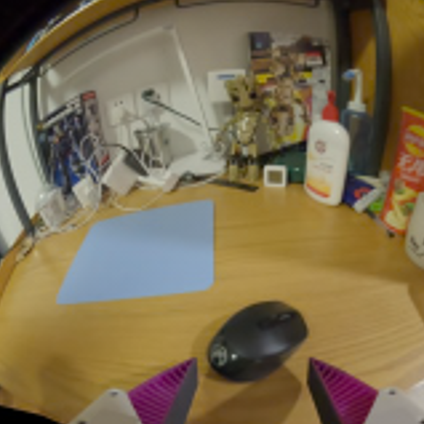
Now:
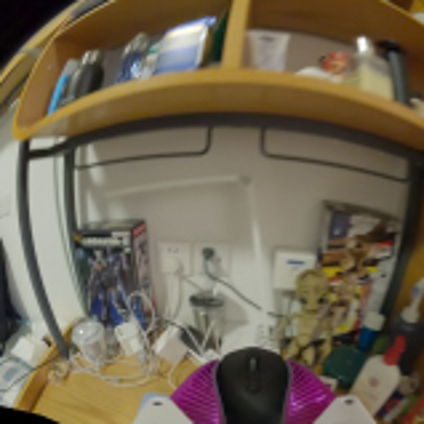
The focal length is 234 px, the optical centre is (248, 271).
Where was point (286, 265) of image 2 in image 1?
[218, 80]
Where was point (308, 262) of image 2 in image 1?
[238, 75]
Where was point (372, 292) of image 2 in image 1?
[313, 97]
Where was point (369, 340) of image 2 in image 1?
hidden
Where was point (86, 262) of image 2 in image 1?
[47, 141]
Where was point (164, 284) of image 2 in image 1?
[114, 136]
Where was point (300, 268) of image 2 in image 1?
[231, 80]
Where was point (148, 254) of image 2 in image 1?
[98, 115]
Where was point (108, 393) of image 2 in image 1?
[62, 239]
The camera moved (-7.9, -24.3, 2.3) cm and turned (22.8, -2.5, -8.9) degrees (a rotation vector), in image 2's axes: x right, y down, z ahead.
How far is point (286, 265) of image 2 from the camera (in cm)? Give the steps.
Match in image 1: (218, 80)
Lens distortion: too large to triangulate
Depth by eye ≈ 51.5 cm
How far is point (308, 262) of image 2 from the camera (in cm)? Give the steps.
Match in image 1: (238, 75)
Lens distortion: too large to triangulate
Depth by eye ≈ 50.9 cm
